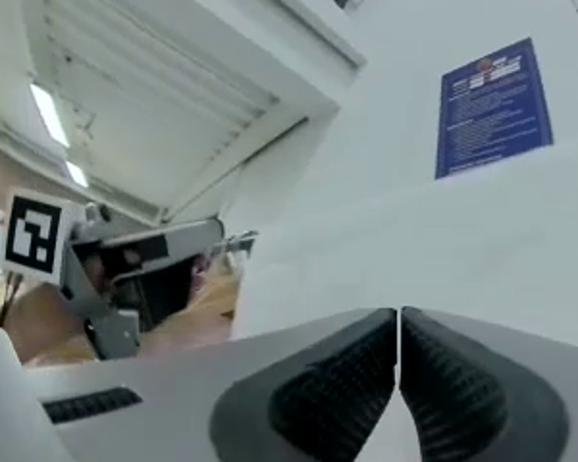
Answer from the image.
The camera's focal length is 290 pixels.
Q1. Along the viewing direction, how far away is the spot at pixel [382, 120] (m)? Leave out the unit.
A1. 0.940

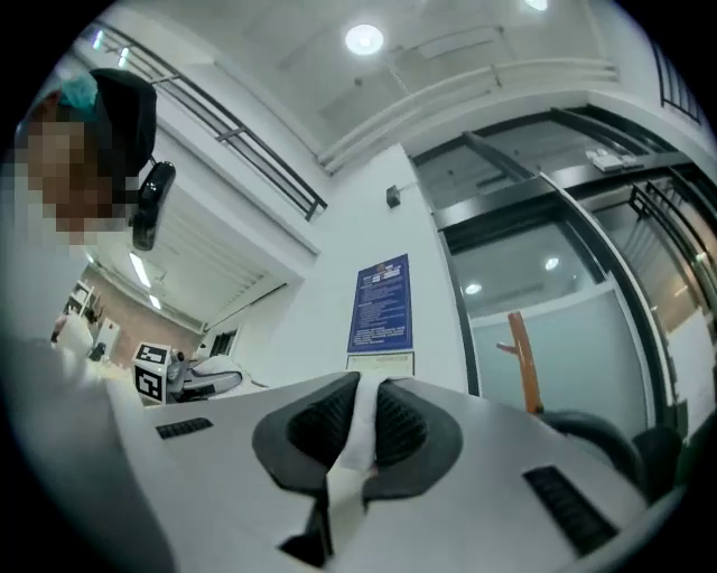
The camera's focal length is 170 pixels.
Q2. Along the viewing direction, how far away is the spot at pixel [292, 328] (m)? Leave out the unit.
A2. 1.107

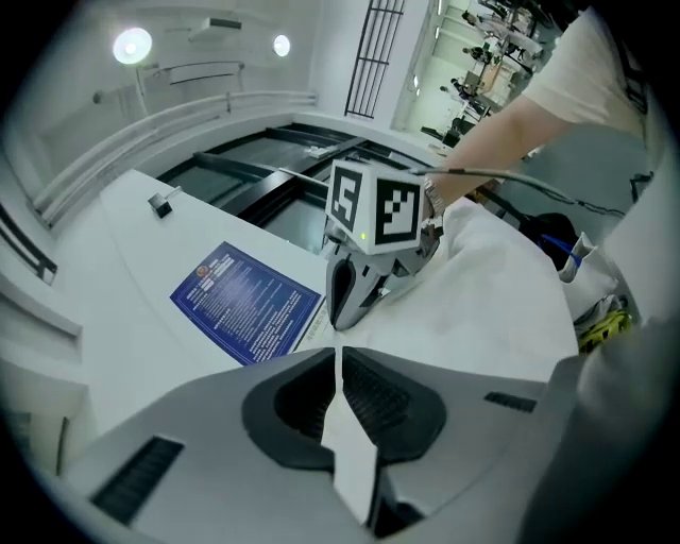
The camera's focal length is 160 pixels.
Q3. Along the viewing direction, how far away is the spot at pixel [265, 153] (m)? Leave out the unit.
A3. 2.215

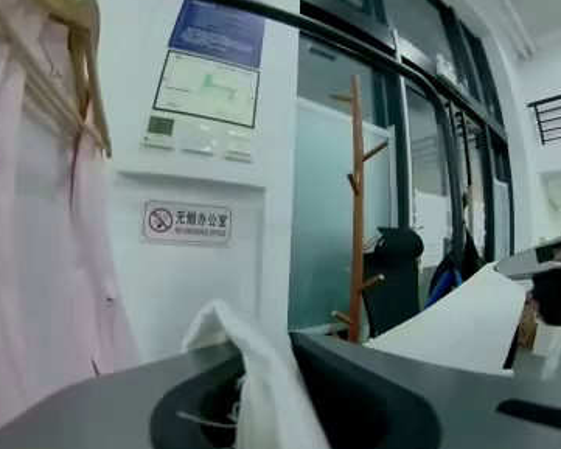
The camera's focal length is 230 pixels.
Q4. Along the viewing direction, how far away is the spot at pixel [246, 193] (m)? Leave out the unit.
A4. 0.704

